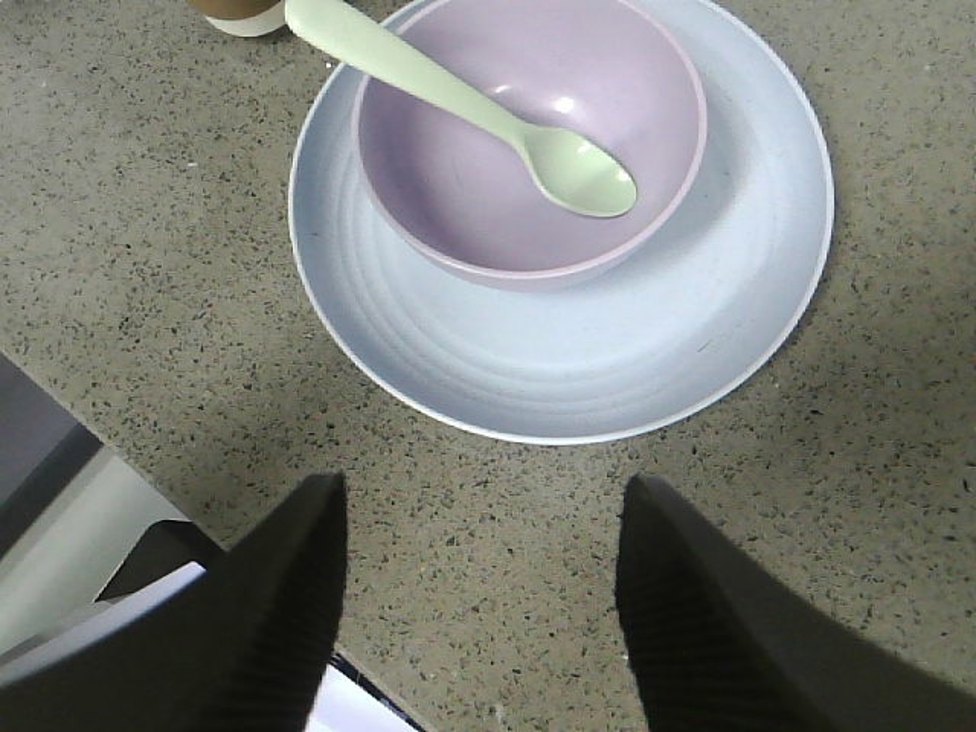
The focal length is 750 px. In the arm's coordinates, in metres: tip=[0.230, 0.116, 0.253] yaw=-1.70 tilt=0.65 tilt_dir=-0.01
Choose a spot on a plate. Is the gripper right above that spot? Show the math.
Plate: at (612, 357)
Where the gripper would land: (518, 543)
Offset right in the picture ≈ 0.039 m
Offset up in the picture ≈ 0.075 m
Picture right, in the arm's axes = (cos(yaw), sin(yaw)) = (cos(-1.70), sin(-1.70)) = (-0.129, -0.992)
Picture up, in the arm's axes = (-sin(yaw), cos(yaw)) = (0.992, -0.129)
Move = offset right · picture right + offset up · picture up = 0.039 · (-0.129, -0.992) + 0.075 · (0.992, -0.129) = (0.069, -0.048) m
Goal = tip + move = (0.230, 0.116) + (0.069, -0.048) = (0.299, 0.068) m
Length of the move = √(0.069² + (-0.048)²) = 0.084 m
Lined up (within 0.02 m)? 0.084 ≥ 0.02, so no
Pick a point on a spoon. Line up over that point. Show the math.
Spoon: at (577, 174)
Where the gripper would land: (518, 543)
Offset right in the picture ≈ 0.025 m
Offset up in the picture ≈ 0.152 m
Picture right, in the arm's axes = (cos(yaw), sin(yaw)) = (cos(-1.70), sin(-1.70)) = (-0.129, -0.992)
Picture up, in the arm's axes = (-sin(yaw), cos(yaw)) = (0.992, -0.129)
Move = offset right · picture right + offset up · picture up = 0.025 · (-0.129, -0.992) + 0.152 · (0.992, -0.129) = (0.148, -0.044) m
Goal = tip + move = (0.230, 0.116) + (0.148, -0.044) = (0.378, 0.072) m
Length of the move = √(0.148² + (-0.044)²) = 0.154 m
Lined up already (within 0.02 m)? 0.154 ≥ 0.02, so no
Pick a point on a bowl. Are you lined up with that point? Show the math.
Bowl: at (590, 67)
Where the gripper would land: (518, 543)
Offset right in the picture ≈ 0.031 m
Offset up in the picture ≈ 0.201 m
Picture right, in the arm's axes = (cos(yaw), sin(yaw)) = (cos(-1.70), sin(-1.70)) = (-0.129, -0.992)
Picture up, in the arm's axes = (-sin(yaw), cos(yaw)) = (0.992, -0.129)
Move = offset right · picture right + offset up · picture up = 0.031 · (-0.129, -0.992) + 0.201 · (0.992, -0.129) = (0.195, -0.057) m
Goal = tip + move = (0.230, 0.116) + (0.195, -0.057) = (0.425, 0.059) m
Length of the move = √(0.195² + (-0.057)²) = 0.203 m
Lined up (within 0.02 m)? 0.203 ≥ 0.02, so no
